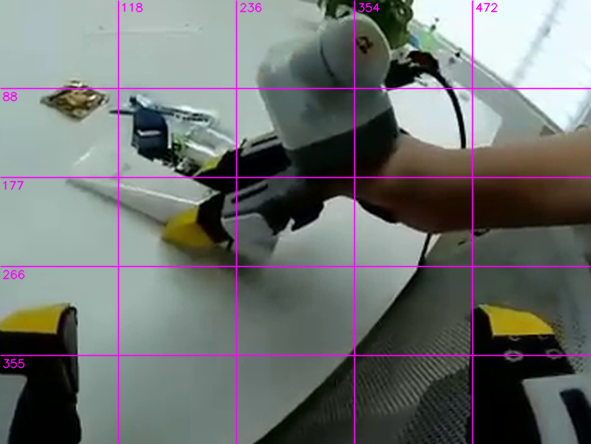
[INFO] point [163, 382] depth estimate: 18.4 centimetres
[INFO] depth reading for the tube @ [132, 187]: 26.0 centimetres
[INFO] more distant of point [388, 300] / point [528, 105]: point [528, 105]
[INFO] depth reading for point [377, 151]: 18.7 centimetres
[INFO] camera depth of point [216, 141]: 35.2 centimetres
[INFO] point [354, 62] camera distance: 14.0 centimetres
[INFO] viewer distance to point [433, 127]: 77.9 centimetres
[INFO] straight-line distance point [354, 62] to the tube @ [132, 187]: 21.0 centimetres
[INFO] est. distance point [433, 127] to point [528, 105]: 180.9 centimetres
